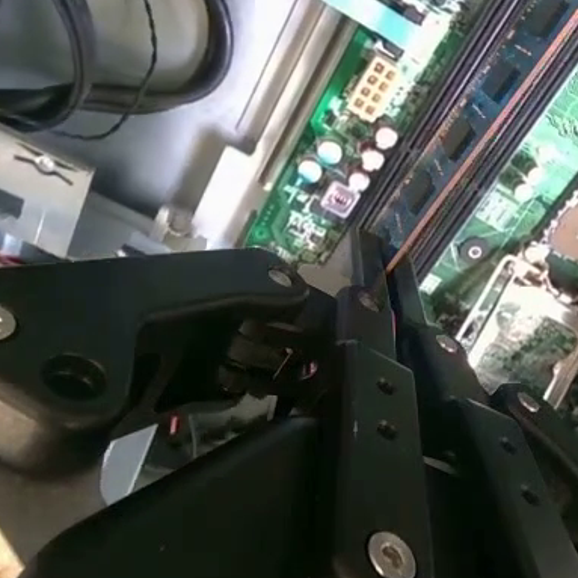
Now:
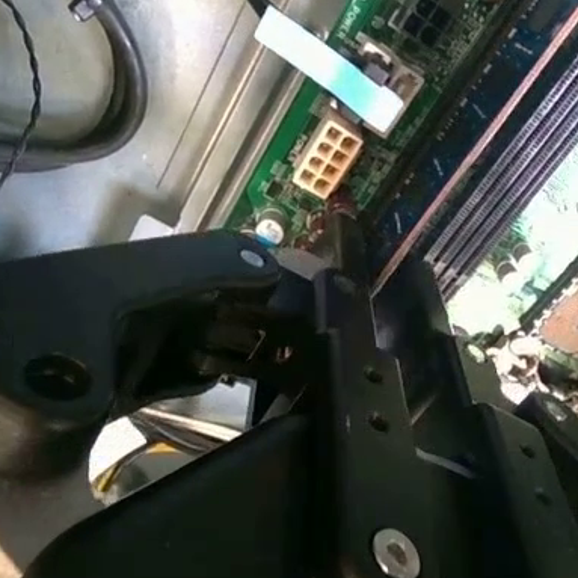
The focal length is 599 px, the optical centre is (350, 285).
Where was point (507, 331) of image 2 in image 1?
[522, 241]
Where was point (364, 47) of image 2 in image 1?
[402, 0]
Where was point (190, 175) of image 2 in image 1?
[264, 115]
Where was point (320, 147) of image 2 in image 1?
[369, 79]
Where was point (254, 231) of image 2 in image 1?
[315, 157]
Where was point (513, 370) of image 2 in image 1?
[528, 275]
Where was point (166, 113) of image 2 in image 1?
[247, 64]
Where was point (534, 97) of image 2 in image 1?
[533, 39]
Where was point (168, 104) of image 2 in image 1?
[248, 57]
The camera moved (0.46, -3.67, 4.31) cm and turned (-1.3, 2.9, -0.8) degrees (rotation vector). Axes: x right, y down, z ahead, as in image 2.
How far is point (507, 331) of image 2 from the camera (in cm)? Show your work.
Same point in image 1: (522, 241)
Lens distortion: small
Without the rotation = (522, 241) rotated by (1.3, -2.9, 0.8) degrees = (491, 230)
Parallax in y = 230 - 331 = -101 px
Pixels from centre = 230 - 285 = -55 px
Depth = (focal length * move down - pixels from centre * move ahead) / parallax = (599 * (-3.67) - (-55) * 4.31) / (-101) = (-2198.33 - (-237.05)) / (-101) = -1961.28 / (-101) = 19.4 cm
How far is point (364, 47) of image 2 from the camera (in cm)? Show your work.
Same point in image 1: (402, 0)
Lens distortion: small
Without the rotation = (402, 0) rotated by (1.3, -2.9, 0.8) degrees = (376, -15)
Parallax in y = -15 - 47 = -62 px
Pixels from centre = -15 - 285 = -300 px
Depth = (focal length * move down - pixels from centre * move ahead) / parallax = (599 * (-3.67) - (-300) * 4.31) / (-62) = (-2198.33 - (-1293)) / (-62) = -905.33 / (-62) = 14.6 cm
